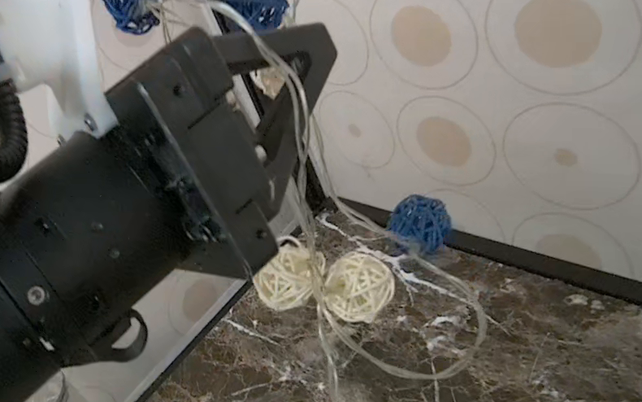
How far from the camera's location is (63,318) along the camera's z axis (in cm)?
14.5

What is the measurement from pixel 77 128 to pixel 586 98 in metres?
0.446

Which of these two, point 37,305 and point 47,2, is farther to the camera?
point 47,2

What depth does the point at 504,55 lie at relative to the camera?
53.5 cm

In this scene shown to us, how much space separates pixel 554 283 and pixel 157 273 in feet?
1.618

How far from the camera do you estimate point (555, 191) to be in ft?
1.945

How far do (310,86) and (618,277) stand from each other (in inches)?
18.40

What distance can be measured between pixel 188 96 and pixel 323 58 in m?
0.096

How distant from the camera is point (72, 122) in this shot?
168mm

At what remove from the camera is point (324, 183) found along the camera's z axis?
2.664 feet

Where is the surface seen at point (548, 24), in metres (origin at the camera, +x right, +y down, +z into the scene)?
(0.156, -0.119, 0.499)

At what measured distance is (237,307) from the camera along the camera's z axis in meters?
0.686

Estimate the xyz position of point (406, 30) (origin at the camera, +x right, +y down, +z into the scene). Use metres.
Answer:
(0.068, -0.143, 0.573)

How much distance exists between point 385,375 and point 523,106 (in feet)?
0.827

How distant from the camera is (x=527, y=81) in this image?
0.540 meters

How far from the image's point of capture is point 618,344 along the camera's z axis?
0.528 metres

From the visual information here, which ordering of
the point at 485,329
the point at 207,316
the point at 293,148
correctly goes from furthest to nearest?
1. the point at 207,316
2. the point at 485,329
3. the point at 293,148

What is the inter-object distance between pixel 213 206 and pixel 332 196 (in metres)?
0.655

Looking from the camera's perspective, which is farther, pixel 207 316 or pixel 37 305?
pixel 207 316

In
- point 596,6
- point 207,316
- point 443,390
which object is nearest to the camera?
point 596,6

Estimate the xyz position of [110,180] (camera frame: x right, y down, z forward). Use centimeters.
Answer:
(-6.4, -0.7, 15.8)

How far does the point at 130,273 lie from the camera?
15.9 cm

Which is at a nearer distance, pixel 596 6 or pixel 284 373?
pixel 596 6
